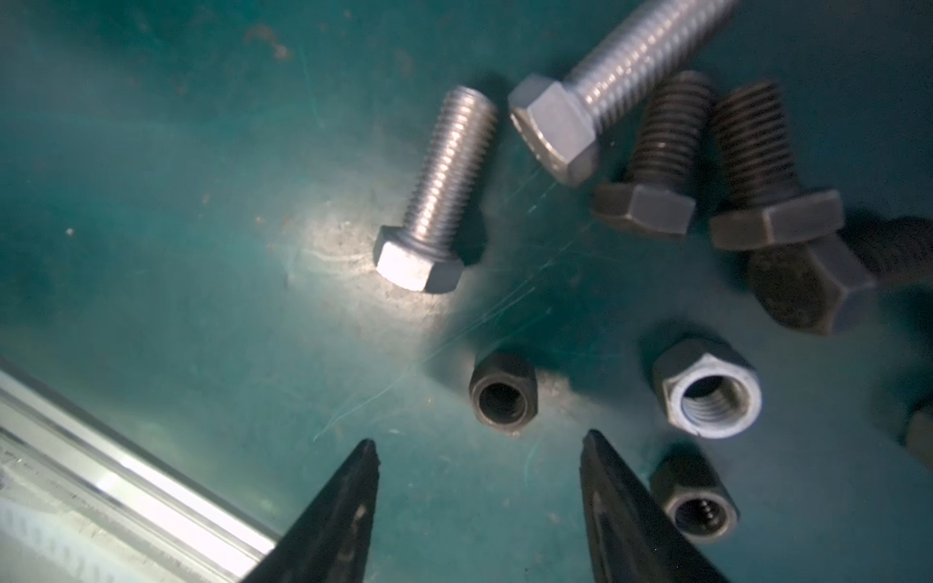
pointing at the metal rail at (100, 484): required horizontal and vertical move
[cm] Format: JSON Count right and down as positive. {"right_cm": -20.2, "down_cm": 8.6}
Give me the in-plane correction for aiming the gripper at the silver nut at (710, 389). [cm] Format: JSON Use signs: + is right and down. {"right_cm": 7.4, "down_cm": -1.6}
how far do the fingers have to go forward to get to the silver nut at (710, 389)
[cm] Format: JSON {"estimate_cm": 1.3}
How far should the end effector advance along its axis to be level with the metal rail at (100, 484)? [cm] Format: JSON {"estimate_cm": 5.0}
